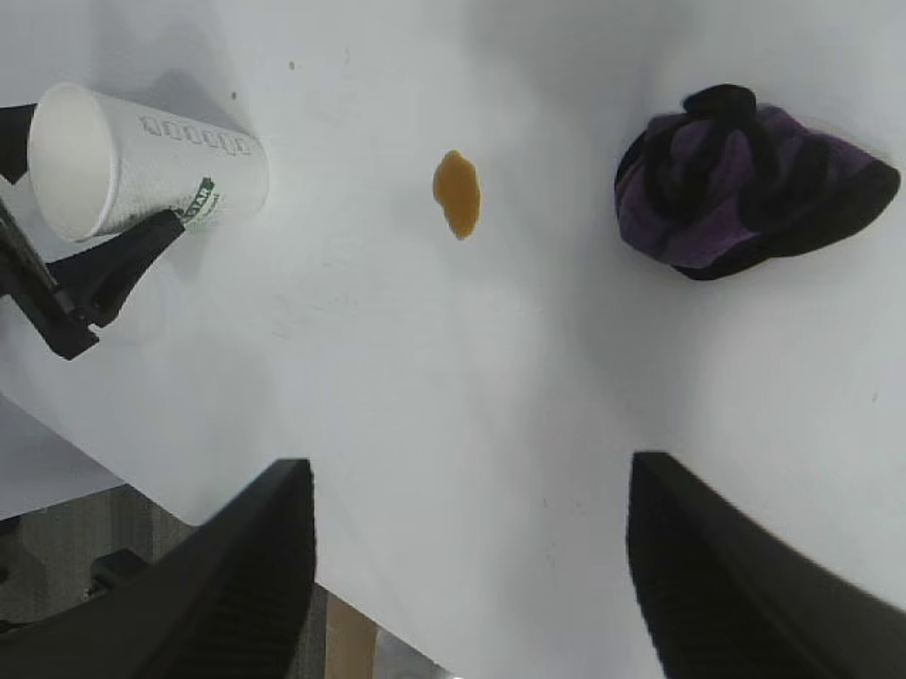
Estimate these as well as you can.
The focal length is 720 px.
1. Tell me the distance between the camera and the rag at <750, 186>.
252 mm
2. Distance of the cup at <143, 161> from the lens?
363 mm
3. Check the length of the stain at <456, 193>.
45 mm
